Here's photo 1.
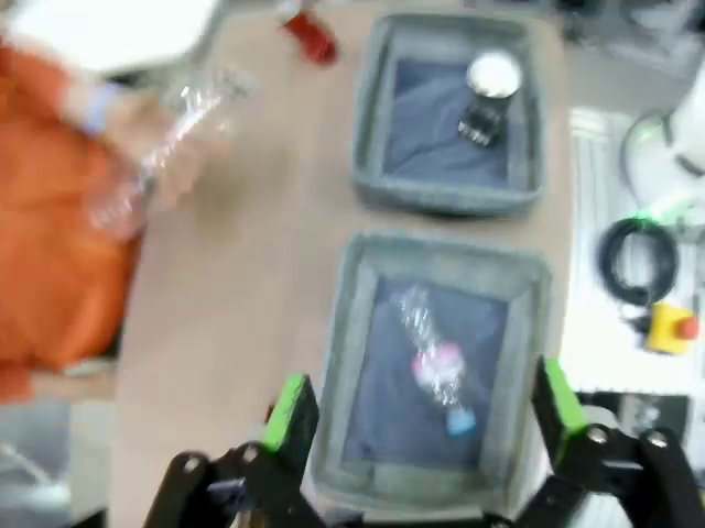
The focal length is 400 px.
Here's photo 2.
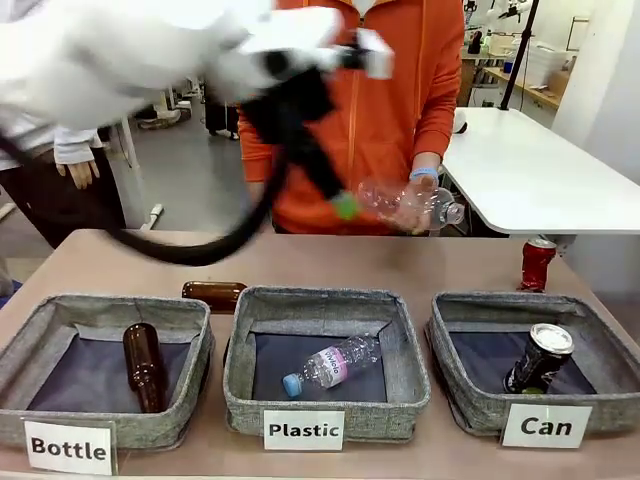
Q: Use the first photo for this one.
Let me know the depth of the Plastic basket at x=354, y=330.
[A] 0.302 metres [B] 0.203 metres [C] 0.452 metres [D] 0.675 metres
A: [C] 0.452 metres
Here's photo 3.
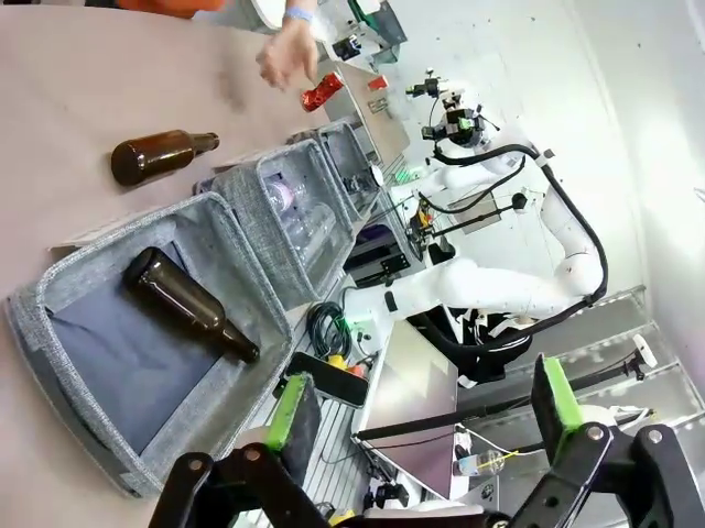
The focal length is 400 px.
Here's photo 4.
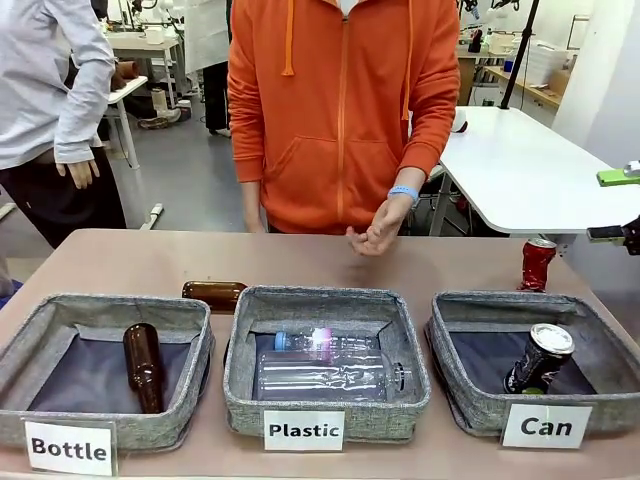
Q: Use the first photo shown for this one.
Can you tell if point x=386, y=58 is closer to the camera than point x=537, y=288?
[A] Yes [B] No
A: [B] No
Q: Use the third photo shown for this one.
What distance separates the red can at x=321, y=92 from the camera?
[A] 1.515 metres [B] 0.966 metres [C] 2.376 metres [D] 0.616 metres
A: [B] 0.966 metres
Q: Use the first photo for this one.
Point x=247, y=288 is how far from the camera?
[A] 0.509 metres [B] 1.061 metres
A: [A] 0.509 metres
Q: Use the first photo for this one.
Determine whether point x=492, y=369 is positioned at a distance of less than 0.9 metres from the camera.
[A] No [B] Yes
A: [B] Yes
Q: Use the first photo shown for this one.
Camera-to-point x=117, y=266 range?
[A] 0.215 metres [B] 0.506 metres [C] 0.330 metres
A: [B] 0.506 metres
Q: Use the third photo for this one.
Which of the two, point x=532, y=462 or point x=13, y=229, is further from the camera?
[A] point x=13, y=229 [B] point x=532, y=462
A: [B] point x=532, y=462
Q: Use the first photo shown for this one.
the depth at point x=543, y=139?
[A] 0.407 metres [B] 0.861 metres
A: [A] 0.407 metres
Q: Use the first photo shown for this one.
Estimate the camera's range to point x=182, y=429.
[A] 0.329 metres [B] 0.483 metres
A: [B] 0.483 metres
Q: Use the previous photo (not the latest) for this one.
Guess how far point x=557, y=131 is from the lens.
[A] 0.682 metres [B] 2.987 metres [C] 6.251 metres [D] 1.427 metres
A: [B] 2.987 metres
